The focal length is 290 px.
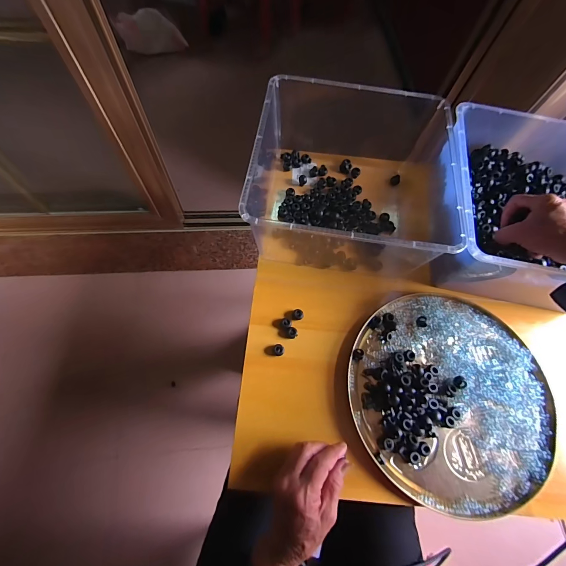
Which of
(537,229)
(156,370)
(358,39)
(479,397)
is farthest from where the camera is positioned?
(358,39)

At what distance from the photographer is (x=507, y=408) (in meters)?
0.427

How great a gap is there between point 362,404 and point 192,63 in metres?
1.672

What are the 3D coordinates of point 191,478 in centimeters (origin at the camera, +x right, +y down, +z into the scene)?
(-29.7, 62.8, 94.5)

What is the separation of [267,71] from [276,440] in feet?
5.311

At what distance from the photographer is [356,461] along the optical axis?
1.310 ft

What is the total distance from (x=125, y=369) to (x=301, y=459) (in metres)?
0.832

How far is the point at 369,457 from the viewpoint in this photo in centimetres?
39.6

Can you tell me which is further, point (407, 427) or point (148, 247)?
point (148, 247)

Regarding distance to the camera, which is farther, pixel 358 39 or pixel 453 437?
pixel 358 39

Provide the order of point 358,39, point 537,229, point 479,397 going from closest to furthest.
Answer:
point 537,229 → point 479,397 → point 358,39

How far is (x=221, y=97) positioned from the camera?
141.5 cm

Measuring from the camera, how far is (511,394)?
43.3 centimetres

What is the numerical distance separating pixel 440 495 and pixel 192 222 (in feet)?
3.396

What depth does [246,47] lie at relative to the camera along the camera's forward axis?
144.9 centimetres

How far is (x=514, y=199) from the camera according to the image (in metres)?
0.432

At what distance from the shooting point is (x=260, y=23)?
1.439 m

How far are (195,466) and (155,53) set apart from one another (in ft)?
5.720

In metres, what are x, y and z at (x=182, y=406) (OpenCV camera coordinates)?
(-0.349, 0.425, 1.012)

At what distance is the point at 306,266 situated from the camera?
0.502 metres

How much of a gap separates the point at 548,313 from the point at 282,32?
1770 mm

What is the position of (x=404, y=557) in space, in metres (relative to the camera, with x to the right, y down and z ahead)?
(0.167, 0.378, 0.410)
